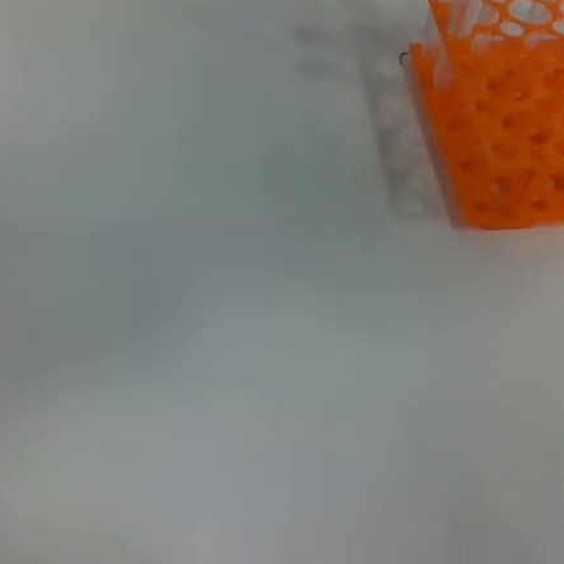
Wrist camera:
Q: from the fingertips, is the rack at <549, 117> under 0.96 m away
Reply YES or NO.
A: YES
